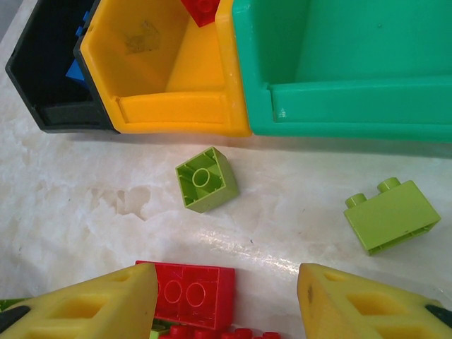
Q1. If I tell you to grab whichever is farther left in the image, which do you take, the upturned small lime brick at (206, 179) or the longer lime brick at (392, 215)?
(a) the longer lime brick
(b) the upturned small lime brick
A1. (b) the upturned small lime brick

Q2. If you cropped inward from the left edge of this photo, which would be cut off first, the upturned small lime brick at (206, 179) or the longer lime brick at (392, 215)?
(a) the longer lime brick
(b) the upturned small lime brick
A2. (b) the upturned small lime brick

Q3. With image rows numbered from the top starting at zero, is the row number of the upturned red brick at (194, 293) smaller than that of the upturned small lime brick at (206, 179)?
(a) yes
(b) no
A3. (b) no

